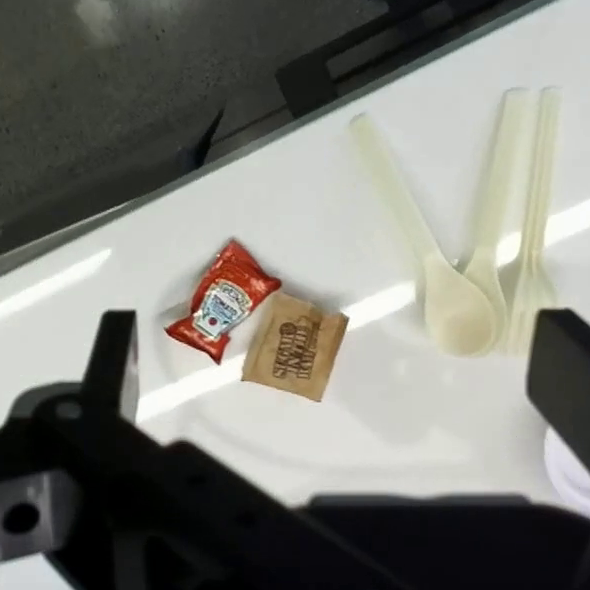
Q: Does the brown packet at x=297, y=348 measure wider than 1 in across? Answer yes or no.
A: Yes.
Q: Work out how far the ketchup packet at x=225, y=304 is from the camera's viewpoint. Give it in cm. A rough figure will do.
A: About 42 cm.
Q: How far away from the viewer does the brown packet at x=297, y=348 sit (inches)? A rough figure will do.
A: About 17 in.
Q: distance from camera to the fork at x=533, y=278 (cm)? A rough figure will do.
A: About 40 cm.
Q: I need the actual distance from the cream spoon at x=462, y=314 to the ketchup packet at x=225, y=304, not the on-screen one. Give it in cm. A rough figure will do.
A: About 13 cm.
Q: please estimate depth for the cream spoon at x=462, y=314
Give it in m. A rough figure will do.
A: About 0.41 m.
